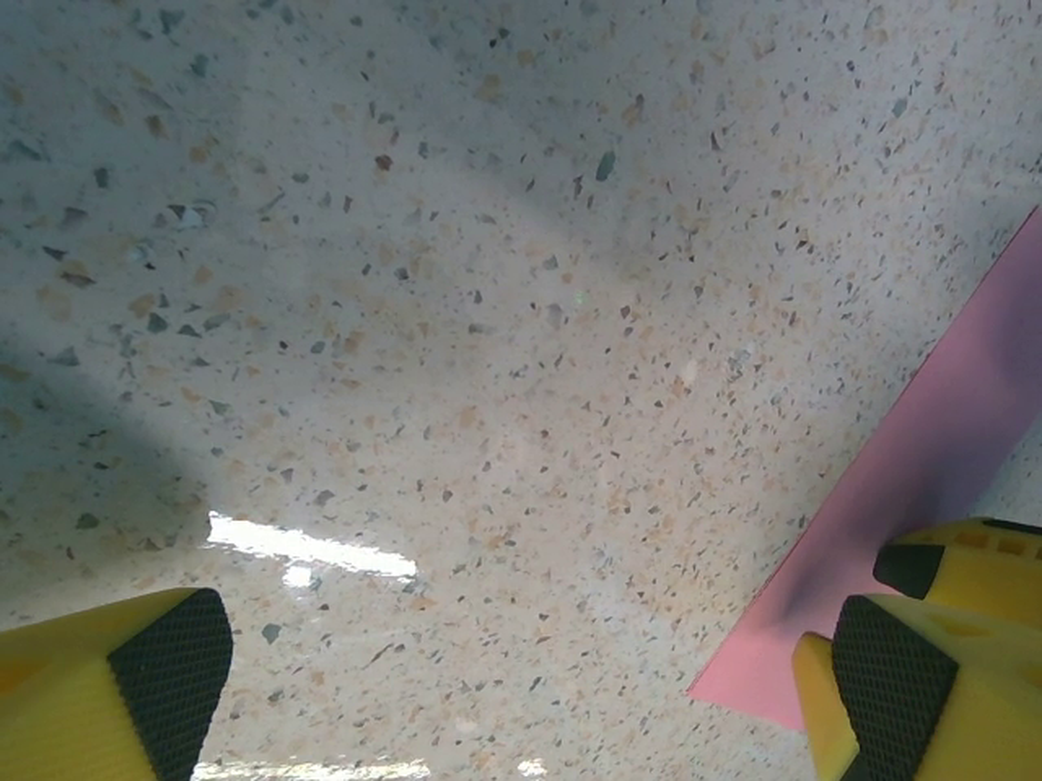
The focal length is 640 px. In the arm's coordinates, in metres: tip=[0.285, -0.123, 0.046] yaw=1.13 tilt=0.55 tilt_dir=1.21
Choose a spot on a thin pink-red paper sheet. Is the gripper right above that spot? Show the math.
Thin pink-red paper sheet: at (971, 402)
Where the gripper would land: (429, 498)
Offset right in the image ≈ 0.206 m
Offset up in the image ≈ -0.030 m, after correcting for the viewing angle (in raw pixels, the point is above the landing spot)
Image right, in the arm's axes = (cos(yaw), sin(yaw)) = (cos(1.13), sin(1.13)) = (0.427, 0.904)
Image up, in the arm's axes = (-sin(yaw), cos(yaw)) = (-0.904, 0.427)
Move = offset right · image right + offset up · image up = 0.206 · (0.427, 0.904) + (-0.030) · (-0.904, 0.427) = (0.115, 0.173) m
New position = tip + move = (0.285, -0.123) + (0.115, 0.173) = (0.400, 0.050) m
Distance to move = √(0.115² + 0.173²) = 0.208 m
Lined up (within 0.02 m)? 0.208 ≥ 0.02, so no
